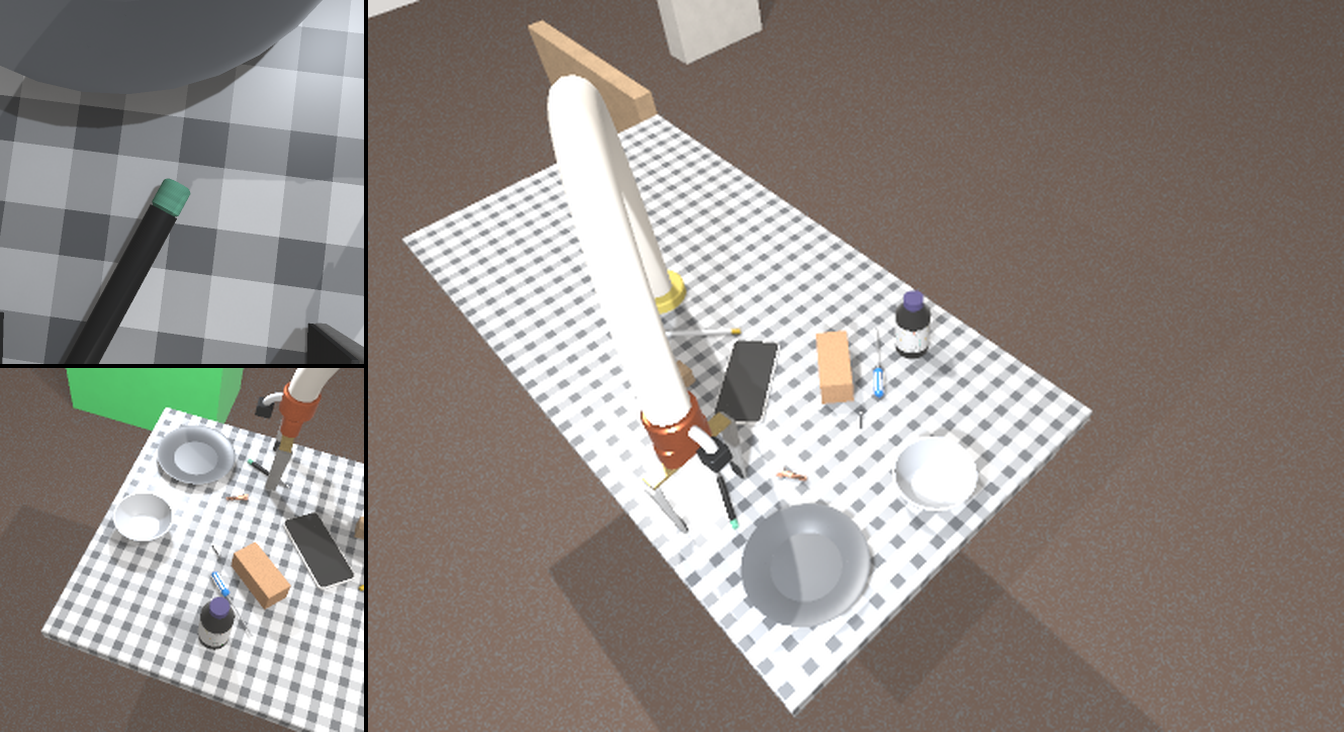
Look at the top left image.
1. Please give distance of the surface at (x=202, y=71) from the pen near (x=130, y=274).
It comes to 6.6 cm.
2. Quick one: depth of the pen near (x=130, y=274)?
That's 13.4 cm.
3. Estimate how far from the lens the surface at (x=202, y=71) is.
Estimated at 13.3 cm.
